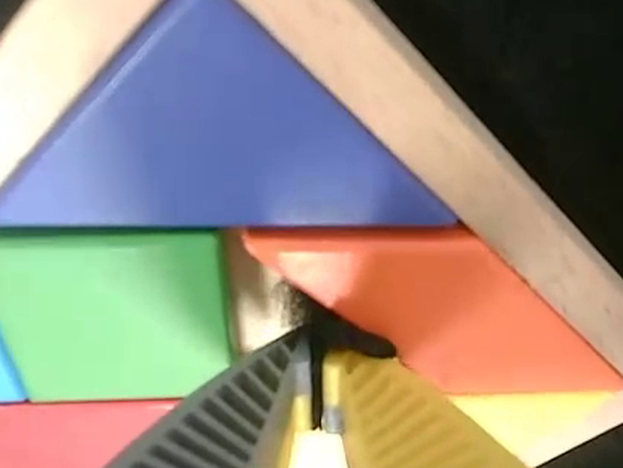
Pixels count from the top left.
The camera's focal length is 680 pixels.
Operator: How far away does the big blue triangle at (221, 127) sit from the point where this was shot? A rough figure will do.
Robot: About 0.09 metres.
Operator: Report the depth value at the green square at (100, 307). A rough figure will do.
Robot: About 0.11 metres.
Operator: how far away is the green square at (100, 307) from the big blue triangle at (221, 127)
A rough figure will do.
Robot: About 0.04 metres.
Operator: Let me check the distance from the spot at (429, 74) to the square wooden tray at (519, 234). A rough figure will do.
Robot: About 0.03 metres.
